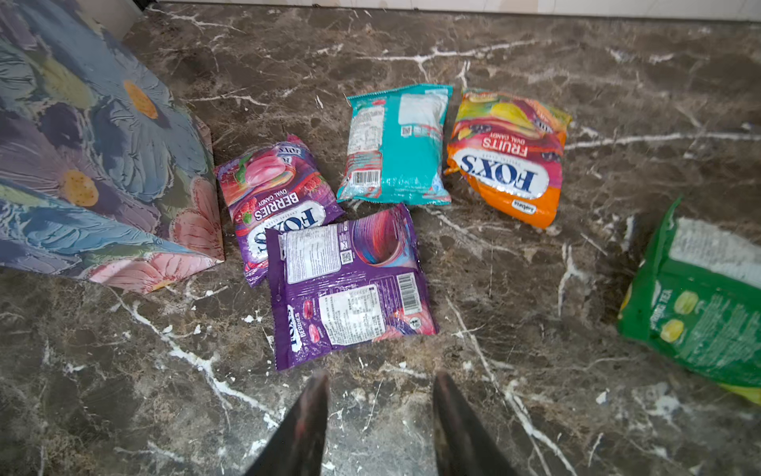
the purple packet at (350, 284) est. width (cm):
15.6
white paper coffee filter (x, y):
not in this picture
